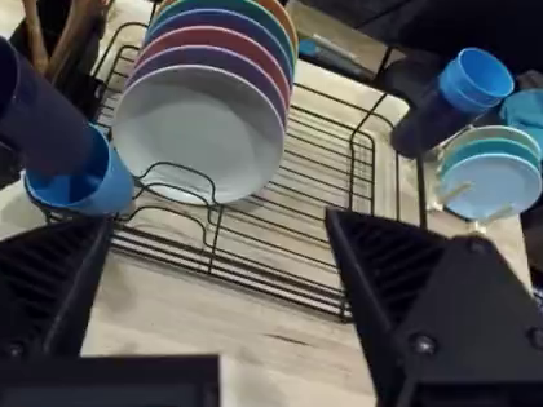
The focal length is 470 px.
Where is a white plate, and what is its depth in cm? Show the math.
Position in the image: (197, 119)
Endpoints: (115, 114), (281, 155)
Size in pixels = √((281 - 115)² + (155 - 114)²) = 171 px
Real size ≈ 17.0 cm
Distance from the camera = focal length · real size / size in pixels = 470 · 17.0 / 171 = 46.7 cm
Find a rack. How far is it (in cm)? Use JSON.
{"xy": [248, 243], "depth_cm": 53.4}
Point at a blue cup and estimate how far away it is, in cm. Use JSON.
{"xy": [75, 190], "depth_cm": 41.9}
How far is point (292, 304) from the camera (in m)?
0.515
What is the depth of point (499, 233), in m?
0.656
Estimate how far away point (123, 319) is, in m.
0.456
